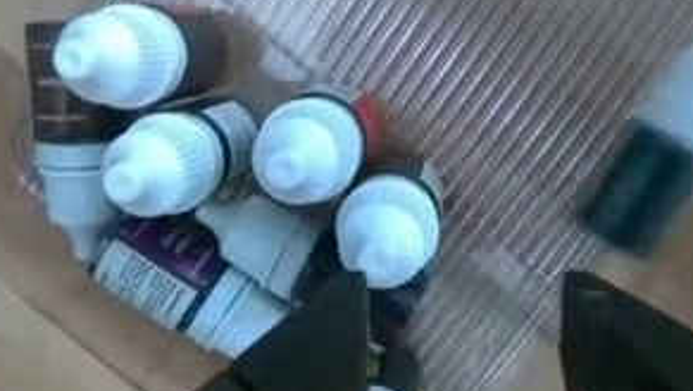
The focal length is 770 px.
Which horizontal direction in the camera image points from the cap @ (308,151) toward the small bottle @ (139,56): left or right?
Left
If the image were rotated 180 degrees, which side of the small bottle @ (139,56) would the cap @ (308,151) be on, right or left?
Left
